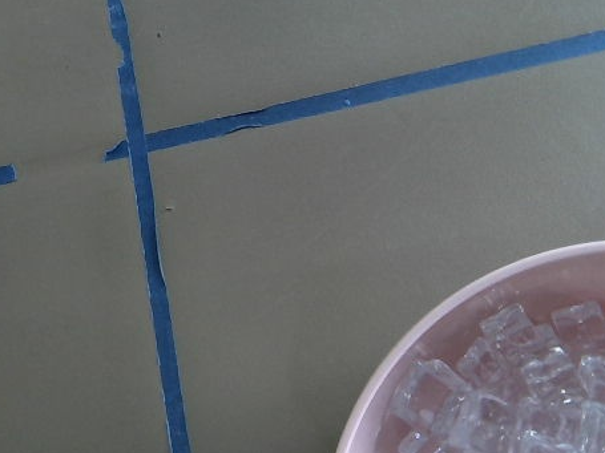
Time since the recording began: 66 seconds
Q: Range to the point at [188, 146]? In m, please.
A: Roughly 0.323 m
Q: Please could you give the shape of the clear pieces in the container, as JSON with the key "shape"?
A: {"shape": "roughly cubic"}
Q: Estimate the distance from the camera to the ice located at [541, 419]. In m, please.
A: Roughly 0.254 m
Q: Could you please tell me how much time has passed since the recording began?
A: 66 seconds
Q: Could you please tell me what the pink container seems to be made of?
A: Plastic, it seems
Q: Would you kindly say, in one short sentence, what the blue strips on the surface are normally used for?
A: They look like adhesive tape, which is normally used for masking or marking areas.
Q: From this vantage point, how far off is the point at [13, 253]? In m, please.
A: Roughly 0.328 m
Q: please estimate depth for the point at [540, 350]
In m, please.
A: Roughly 0.260 m
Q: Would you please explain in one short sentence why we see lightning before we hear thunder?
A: Light travels much faster than sound, so the flash reaches us first.
